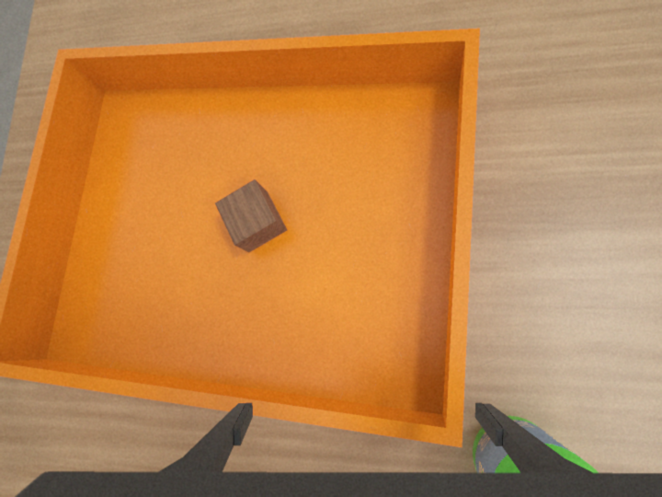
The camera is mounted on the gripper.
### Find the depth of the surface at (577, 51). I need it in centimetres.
It's 28.8 cm away.

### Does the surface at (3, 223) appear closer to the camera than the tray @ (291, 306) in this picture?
nope

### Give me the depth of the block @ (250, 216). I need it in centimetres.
27.9 cm, roughly.

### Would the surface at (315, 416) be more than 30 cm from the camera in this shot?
nope

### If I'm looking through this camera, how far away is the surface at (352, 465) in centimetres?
Somewhere near 26.3 cm.

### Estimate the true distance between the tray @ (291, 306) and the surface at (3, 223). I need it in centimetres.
Close to 25.8 cm.

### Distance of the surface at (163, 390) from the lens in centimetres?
Close to 25.0 cm.

